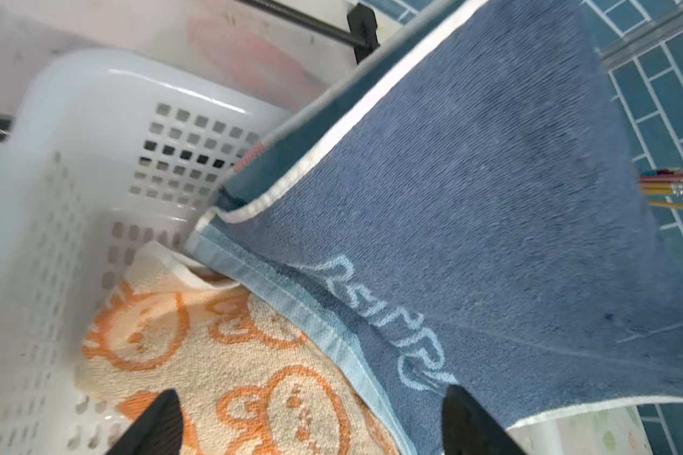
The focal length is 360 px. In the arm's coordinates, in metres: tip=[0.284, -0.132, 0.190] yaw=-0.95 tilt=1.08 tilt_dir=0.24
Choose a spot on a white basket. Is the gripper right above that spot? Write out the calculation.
White basket: pixel (120, 148)
Where the gripper would land: (152, 394)
Offset right in the picture ≈ -0.054 m
Offset up in the picture ≈ 0.112 m
Picture right, in the arm's axes = (cos(yaw), sin(yaw)) = (cos(-0.95), sin(-0.95)) = (0.582, -0.813)
Picture up, in the arm's axes = (-sin(yaw), cos(yaw)) = (0.813, 0.582)
Move = offset right * picture right + offset up * picture up = -0.054 * (0.582, -0.813) + 0.112 * (0.813, 0.582) = (0.060, 0.109) m
Goal = tip + move = (0.284, -0.132) + (0.060, 0.109) = (0.344, -0.023) m
Distance to move = sqrt(0.060^2 + 0.109^2) = 0.124 m
Lined up (within 0.02 m)? 0.124 >= 0.02, so no
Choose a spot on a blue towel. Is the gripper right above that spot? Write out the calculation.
Blue towel: pixel (436, 220)
Where the gripper would land: (152, 394)
Offset right in the picture ≈ 0.068 m
Offset up in the picture ≈ 0.062 m
Picture right, in the arm's axes = (cos(yaw), sin(yaw)) = (cos(-0.95), sin(-0.95)) = (0.582, -0.813)
Picture up, in the arm's axes = (-sin(yaw), cos(yaw)) = (0.813, 0.582)
Move = offset right * picture right + offset up * picture up = 0.068 * (0.582, -0.813) + 0.062 * (0.813, 0.582) = (0.090, -0.019) m
Goal = tip + move = (0.284, -0.132) + (0.090, -0.019) = (0.374, -0.151) m
Distance to move = sqrt(0.090^2 + (-0.019)^2) = 0.092 m
Lined up (within 0.02 m)? 0.092 >= 0.02, so no
